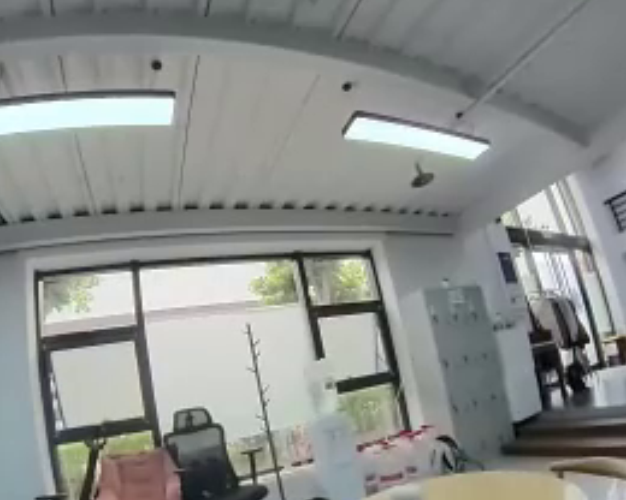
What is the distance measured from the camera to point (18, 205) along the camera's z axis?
2.535 m

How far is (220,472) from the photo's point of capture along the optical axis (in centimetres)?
243.5

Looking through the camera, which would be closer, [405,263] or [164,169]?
[164,169]

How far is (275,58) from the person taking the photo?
6.158ft

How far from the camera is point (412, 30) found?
81.88 inches

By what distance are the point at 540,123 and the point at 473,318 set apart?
6.473ft

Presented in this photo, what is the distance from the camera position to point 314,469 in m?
2.761

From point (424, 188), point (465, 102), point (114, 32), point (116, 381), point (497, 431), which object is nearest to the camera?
point (114, 32)

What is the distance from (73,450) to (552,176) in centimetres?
524.8

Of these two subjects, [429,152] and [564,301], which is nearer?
[429,152]

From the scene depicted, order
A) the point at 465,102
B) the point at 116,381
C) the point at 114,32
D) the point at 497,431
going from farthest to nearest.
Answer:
the point at 497,431 > the point at 116,381 > the point at 465,102 > the point at 114,32

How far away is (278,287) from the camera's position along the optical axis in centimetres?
383.9

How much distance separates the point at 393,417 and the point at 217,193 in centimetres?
298.9

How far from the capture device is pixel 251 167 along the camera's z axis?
3.022 meters

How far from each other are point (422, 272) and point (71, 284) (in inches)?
148.46

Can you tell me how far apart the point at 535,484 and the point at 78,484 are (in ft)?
10.876

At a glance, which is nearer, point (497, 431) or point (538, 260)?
point (497, 431)

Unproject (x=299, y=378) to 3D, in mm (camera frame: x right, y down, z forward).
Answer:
(-128, 1282, 3460)

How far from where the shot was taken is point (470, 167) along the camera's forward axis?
3.653 m

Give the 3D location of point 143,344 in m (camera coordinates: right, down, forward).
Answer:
(-1.552, 0.810, 3.005)

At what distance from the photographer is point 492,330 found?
367.0cm

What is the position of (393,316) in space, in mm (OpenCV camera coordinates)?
(910, 716, 3964)

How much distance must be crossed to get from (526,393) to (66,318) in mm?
4846
